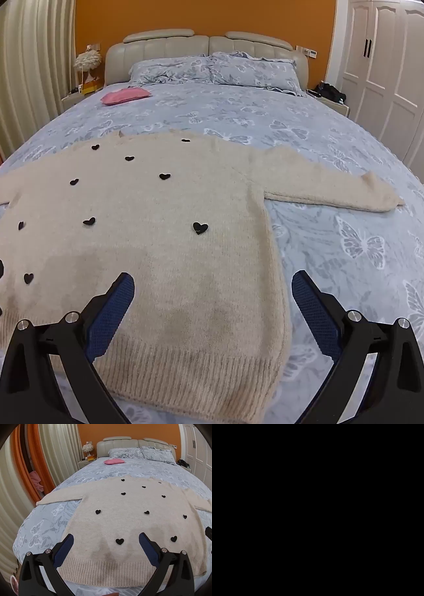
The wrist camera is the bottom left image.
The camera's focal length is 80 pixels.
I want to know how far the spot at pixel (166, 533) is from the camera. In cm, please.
Around 17.3 centimeters.
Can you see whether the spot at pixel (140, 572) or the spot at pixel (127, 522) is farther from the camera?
The spot at pixel (127, 522).
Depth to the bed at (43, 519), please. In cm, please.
Around 29.3 centimeters.
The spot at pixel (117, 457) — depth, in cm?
Around 116.4 centimeters.
